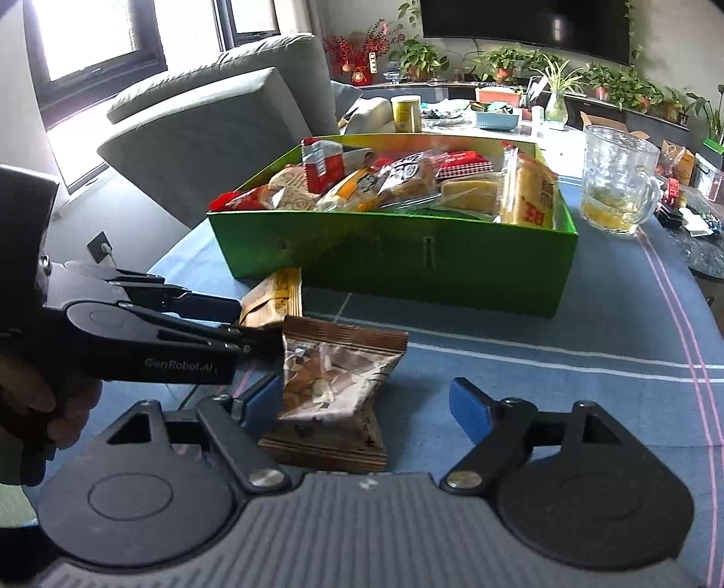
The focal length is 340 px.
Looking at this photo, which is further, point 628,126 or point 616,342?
point 628,126

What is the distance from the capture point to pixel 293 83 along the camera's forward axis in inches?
21.23

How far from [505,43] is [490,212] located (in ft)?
7.97

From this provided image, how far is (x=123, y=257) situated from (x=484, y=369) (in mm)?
1284

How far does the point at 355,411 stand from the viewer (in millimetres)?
157

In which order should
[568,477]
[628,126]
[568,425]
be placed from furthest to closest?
[628,126]
[568,425]
[568,477]

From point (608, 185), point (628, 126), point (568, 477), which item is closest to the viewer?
point (568, 477)

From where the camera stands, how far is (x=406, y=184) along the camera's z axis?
0.760 ft

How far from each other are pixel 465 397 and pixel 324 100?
0.68 meters

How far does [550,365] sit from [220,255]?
1.027ft

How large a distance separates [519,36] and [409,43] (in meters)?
0.79

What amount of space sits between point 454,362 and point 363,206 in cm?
12.6

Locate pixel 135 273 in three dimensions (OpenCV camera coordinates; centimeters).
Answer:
(-16.6, -2.1, 20.2)

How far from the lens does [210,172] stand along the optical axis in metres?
0.67

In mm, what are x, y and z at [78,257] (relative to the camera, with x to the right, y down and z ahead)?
(-951, -150, 809)

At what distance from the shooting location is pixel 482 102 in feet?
3.27

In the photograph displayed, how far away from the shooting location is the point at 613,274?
23.4cm

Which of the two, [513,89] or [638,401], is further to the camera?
[513,89]

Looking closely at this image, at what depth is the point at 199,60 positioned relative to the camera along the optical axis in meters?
0.53

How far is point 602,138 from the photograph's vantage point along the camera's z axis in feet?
0.74

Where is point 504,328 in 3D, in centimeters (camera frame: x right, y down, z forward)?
(9.3, 1.7, 21.1)

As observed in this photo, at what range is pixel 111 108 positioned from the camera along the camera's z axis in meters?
0.56

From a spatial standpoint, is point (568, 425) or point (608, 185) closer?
point (568, 425)
